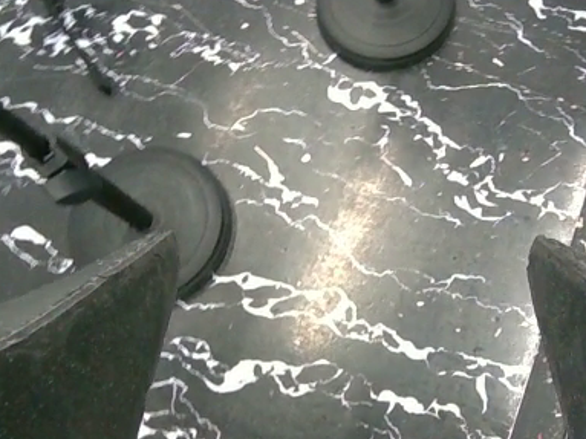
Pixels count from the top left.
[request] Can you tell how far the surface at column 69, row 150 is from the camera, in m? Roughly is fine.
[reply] 0.32 metres
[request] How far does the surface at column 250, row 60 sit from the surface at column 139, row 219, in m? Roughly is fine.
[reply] 0.15 metres
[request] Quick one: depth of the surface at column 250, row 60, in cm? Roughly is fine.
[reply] 47 centimetres
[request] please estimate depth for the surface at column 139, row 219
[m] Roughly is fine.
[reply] 0.41 metres
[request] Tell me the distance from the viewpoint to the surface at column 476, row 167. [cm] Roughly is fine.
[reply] 42 centimetres
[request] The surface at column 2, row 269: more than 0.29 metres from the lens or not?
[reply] yes
